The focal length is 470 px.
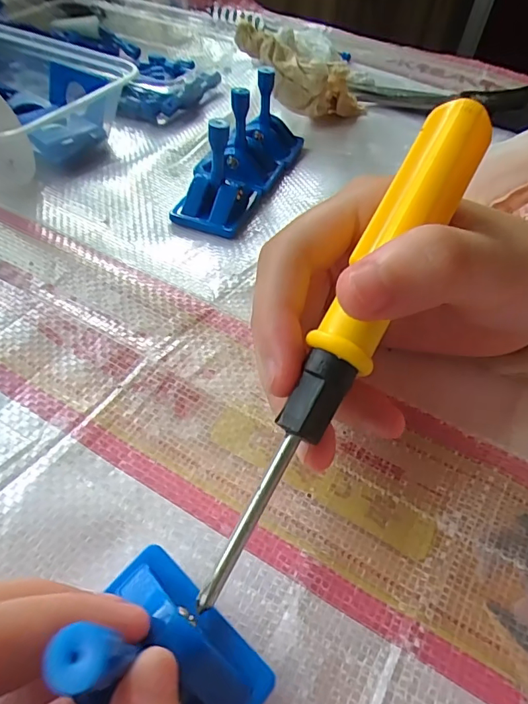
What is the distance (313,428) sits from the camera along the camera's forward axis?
4.40 inches

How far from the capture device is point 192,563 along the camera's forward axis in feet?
0.43

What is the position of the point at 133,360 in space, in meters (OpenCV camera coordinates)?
(-0.047, 0.003, 0.170)

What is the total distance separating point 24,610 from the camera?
0.08 m

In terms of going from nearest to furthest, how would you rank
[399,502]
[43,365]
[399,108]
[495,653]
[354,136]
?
[495,653] < [399,502] < [43,365] < [354,136] < [399,108]

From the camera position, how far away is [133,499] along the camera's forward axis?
0.459 ft

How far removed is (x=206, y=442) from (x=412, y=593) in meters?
0.07

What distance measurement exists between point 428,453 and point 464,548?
0.03 meters

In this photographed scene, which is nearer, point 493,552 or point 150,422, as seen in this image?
point 493,552

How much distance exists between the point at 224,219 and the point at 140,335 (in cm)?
8.3

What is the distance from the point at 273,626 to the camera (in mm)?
121

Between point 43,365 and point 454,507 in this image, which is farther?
point 43,365

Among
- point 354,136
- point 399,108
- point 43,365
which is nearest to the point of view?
point 43,365

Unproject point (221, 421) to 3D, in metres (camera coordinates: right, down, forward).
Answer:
(-0.014, 0.023, 0.157)

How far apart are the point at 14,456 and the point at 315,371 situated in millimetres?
98

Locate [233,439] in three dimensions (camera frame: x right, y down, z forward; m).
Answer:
(-0.010, 0.029, 0.153)

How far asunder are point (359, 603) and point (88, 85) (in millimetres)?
300

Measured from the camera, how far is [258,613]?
0.12m

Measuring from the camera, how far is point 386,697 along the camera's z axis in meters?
0.11

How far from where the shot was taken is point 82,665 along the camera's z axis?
7.4 cm

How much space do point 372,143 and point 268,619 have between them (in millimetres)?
282

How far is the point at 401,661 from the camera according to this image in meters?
0.12

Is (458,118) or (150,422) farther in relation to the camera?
(150,422)
